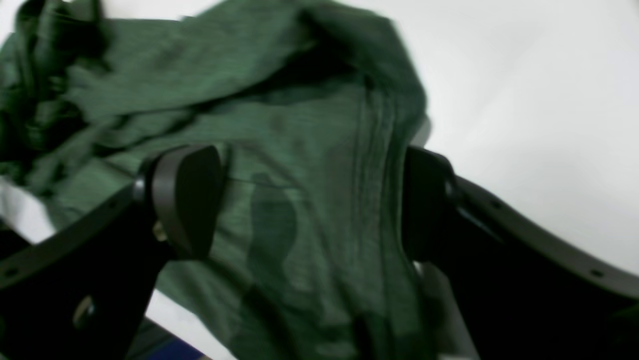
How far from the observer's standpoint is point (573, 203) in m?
0.099

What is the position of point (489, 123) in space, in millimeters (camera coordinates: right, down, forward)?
(69, -23, 110)

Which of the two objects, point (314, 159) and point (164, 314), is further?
point (164, 314)

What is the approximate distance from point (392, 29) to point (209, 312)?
152 mm

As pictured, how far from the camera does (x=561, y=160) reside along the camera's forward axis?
0.329 ft

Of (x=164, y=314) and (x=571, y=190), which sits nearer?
(x=571, y=190)

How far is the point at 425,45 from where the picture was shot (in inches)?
4.65

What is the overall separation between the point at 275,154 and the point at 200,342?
13.9 cm

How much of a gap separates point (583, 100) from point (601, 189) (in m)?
0.032

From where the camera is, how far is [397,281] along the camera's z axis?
99 millimetres

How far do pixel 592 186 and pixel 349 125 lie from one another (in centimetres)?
9.0

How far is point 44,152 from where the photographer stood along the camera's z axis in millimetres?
176

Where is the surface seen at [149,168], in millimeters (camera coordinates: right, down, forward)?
(-45, -3, 71)

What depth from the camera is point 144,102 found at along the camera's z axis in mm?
144

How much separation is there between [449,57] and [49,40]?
23.4cm

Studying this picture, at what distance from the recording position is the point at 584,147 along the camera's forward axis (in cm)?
9.7

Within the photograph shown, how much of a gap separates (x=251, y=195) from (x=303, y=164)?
0.028 metres

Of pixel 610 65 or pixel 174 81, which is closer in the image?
pixel 610 65

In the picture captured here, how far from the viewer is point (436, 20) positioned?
0.115m

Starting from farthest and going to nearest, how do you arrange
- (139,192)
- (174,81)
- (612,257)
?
(174,81) → (612,257) → (139,192)

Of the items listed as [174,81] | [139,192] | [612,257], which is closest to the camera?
[139,192]

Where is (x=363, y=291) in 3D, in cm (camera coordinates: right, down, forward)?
(1.7, 4.2, 10.3)

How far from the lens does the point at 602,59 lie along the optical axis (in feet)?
0.307
